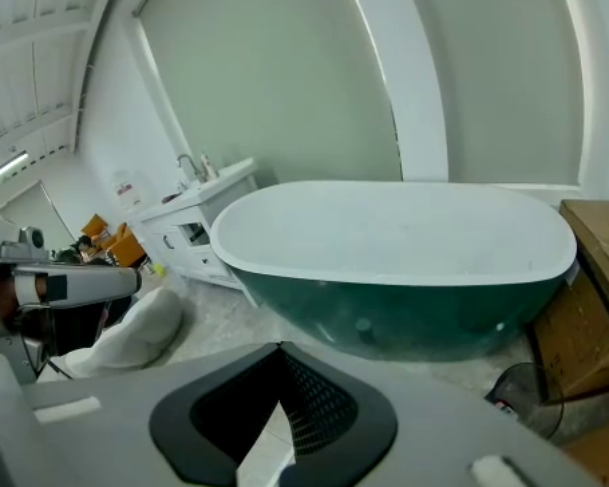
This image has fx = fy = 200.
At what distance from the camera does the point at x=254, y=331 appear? About 106.2 cm
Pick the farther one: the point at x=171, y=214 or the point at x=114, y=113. The point at x=114, y=113
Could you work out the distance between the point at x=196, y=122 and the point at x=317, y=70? About 100.3 cm
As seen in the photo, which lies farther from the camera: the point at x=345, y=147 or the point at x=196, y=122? The point at x=196, y=122
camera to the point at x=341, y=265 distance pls About 100.6 cm
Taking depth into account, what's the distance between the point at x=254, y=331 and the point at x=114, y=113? About 256.5 cm
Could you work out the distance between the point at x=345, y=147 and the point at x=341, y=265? About 62.5 cm
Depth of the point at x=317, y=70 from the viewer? About 83.0 cm
